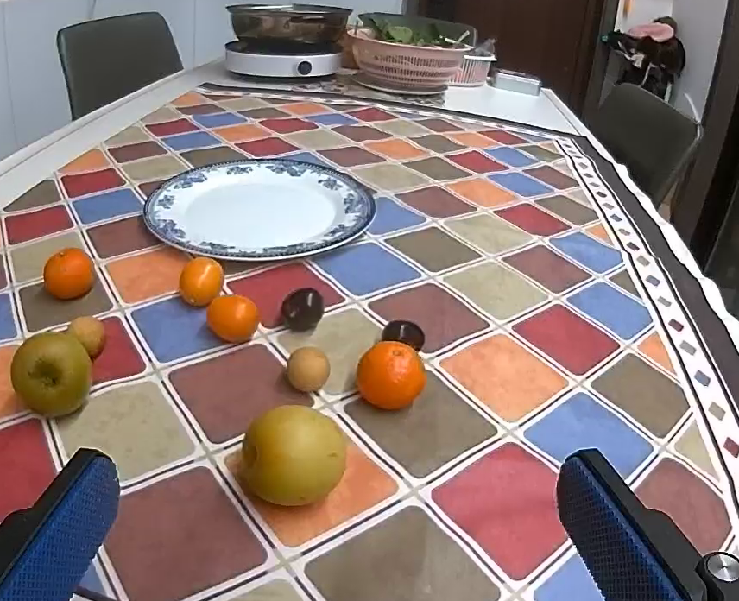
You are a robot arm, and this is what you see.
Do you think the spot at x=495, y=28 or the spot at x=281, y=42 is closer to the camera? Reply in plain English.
Of the two, the spot at x=495, y=28 and the spot at x=281, y=42, the one nearest the camera is the spot at x=281, y=42.
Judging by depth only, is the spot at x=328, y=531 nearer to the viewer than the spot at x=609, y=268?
Yes
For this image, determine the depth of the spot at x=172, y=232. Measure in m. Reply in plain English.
The scene depth at the spot at x=172, y=232 is 0.432 meters.
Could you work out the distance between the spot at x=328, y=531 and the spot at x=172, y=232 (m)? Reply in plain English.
The actual distance between the spot at x=328, y=531 and the spot at x=172, y=232 is close to 0.297 meters.
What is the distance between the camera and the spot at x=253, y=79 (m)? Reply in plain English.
The scene depth at the spot at x=253, y=79 is 1.003 meters.
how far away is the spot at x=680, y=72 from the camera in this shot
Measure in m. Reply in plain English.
The spot at x=680, y=72 has a depth from the camera of 1.878 meters.
